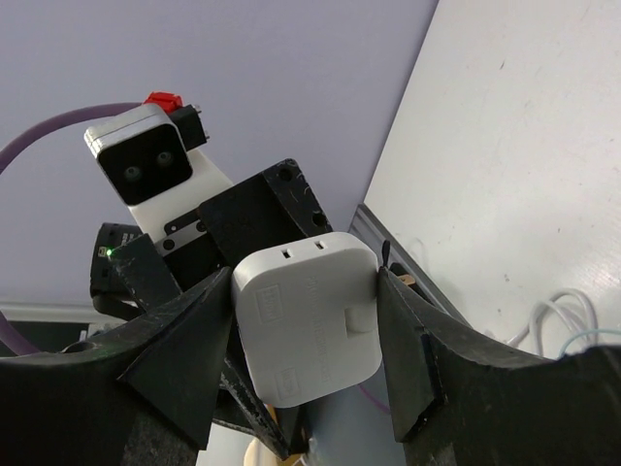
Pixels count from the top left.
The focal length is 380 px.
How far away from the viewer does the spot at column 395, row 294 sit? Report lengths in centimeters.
11.3 cm
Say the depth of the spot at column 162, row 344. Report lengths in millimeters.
81 mm
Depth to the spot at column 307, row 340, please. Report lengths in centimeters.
14.0 cm
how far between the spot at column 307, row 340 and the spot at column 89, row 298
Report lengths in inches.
30.3 in
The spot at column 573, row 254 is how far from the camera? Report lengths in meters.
0.386 m
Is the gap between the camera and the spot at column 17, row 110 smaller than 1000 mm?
Yes
